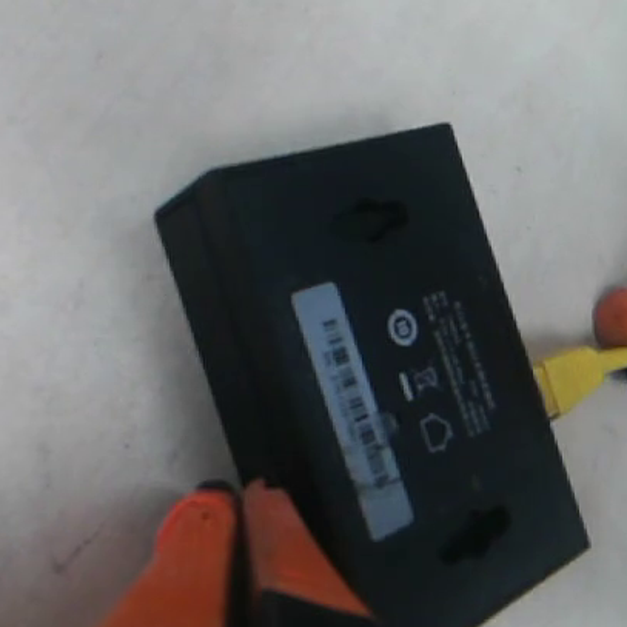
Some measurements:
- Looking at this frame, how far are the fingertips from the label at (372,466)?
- 0.024 m
